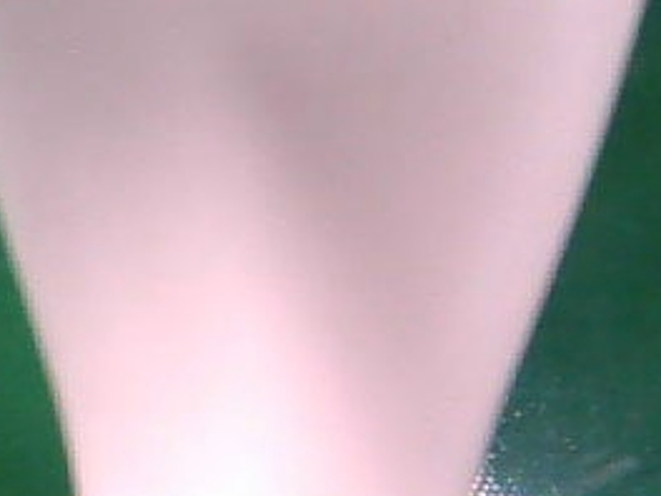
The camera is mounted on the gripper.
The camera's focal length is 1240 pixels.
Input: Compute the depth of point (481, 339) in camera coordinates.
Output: 9.1 centimetres
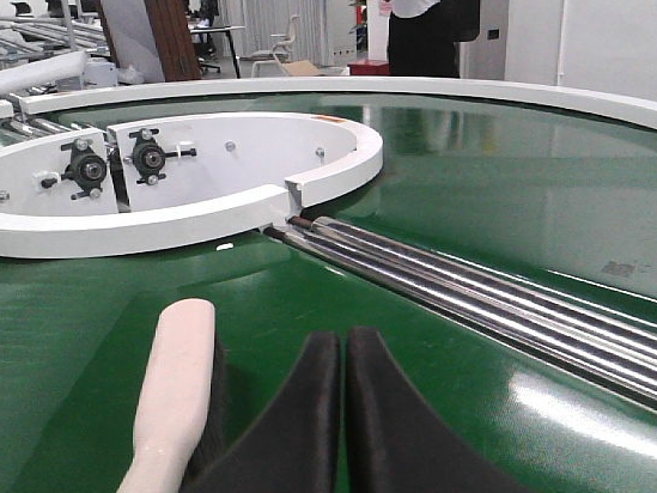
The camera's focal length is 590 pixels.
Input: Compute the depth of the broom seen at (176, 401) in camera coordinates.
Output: 30.8 centimetres
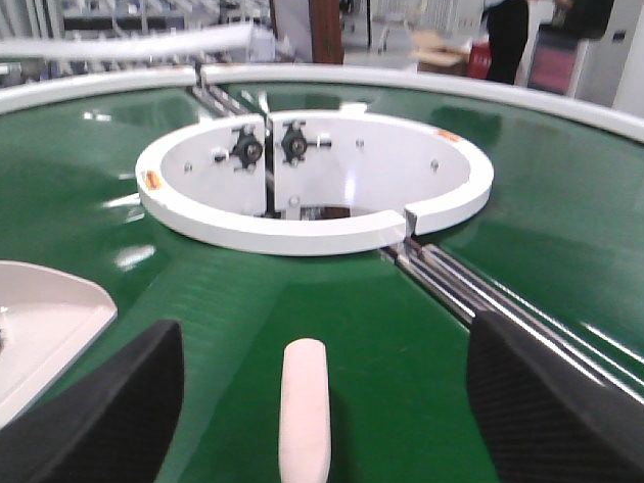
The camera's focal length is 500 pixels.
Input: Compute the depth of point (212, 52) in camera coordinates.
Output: 189.8 centimetres
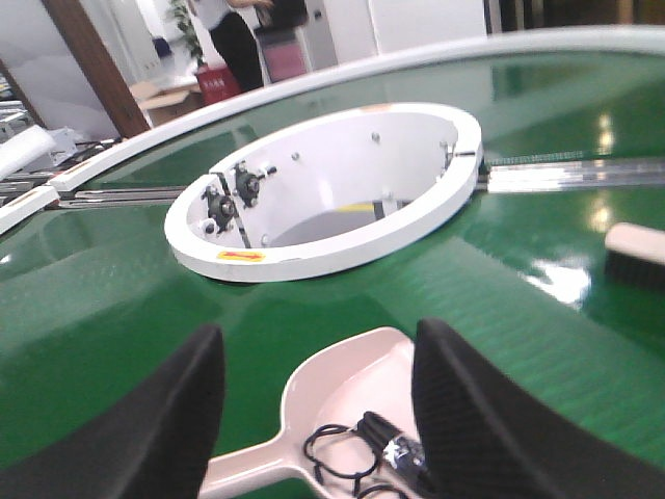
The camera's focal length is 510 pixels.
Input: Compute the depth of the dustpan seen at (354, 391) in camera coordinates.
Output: 50.8 centimetres
